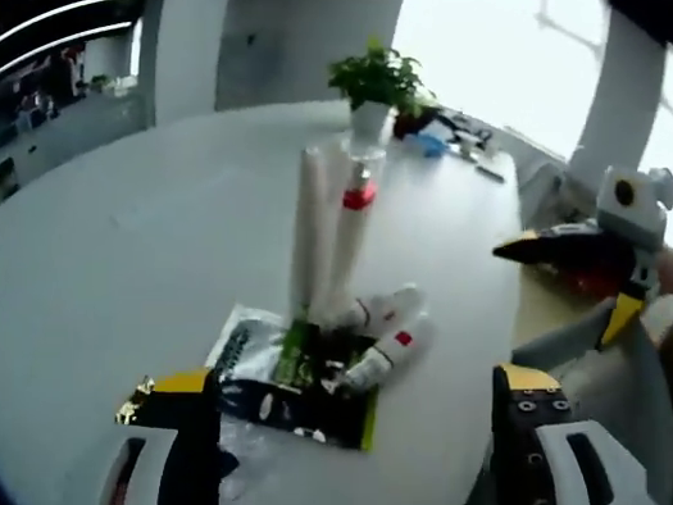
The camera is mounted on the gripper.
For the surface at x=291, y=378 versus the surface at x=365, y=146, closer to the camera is the surface at x=291, y=378.
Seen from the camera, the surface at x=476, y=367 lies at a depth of 25.7 centimeters.
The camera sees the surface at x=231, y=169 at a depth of 52.9 centimeters.
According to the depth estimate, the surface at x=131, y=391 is 17.2 centimeters from the camera.
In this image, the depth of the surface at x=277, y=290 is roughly 30.4 centimeters.
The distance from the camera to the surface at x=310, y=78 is 227.5 centimeters.
